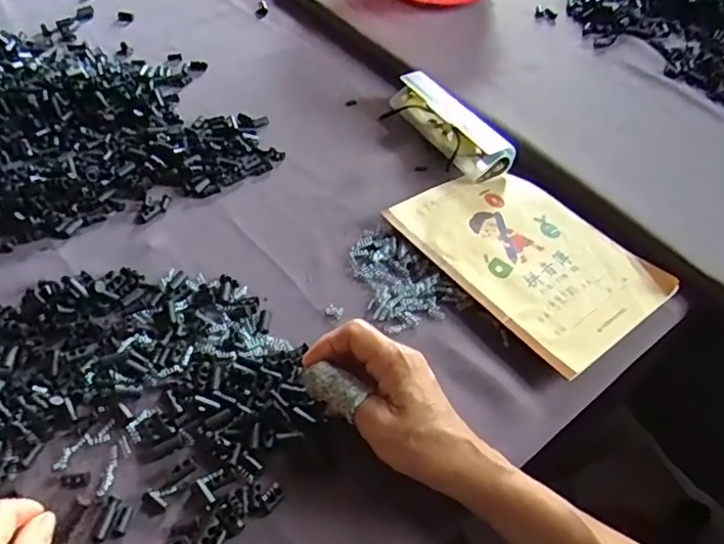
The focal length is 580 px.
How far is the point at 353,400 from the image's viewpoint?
13.61 inches

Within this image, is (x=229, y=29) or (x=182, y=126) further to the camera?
(x=229, y=29)

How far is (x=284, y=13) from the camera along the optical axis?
755 mm

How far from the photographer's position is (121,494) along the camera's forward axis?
0.352 metres

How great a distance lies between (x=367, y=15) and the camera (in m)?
0.749

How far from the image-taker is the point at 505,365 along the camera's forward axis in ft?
1.424

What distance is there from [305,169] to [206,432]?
28.3cm

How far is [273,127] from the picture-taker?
599 mm

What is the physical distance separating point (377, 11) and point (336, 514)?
0.628m

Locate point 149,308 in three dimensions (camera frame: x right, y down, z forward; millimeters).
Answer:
(-160, 27, 439)

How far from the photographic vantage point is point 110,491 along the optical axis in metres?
0.353

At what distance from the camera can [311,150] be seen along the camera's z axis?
0.586m

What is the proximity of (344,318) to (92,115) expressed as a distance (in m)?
0.338

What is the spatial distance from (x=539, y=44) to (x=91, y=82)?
0.552 metres

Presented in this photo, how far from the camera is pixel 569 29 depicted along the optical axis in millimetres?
760

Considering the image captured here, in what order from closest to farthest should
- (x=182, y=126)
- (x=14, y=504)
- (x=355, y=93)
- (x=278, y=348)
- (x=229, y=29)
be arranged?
1. (x=14, y=504)
2. (x=278, y=348)
3. (x=182, y=126)
4. (x=355, y=93)
5. (x=229, y=29)

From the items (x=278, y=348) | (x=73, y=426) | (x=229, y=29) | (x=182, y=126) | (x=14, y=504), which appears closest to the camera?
(x=14, y=504)

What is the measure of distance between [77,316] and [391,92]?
1.313 feet

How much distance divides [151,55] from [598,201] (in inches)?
20.24

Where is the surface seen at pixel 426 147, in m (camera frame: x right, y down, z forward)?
(0.067, -0.127, 0.596)

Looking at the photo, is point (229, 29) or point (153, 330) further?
point (229, 29)

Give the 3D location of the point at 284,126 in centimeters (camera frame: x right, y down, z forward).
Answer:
(-8.0, -15.1, 60.4)

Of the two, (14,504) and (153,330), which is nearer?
(14,504)
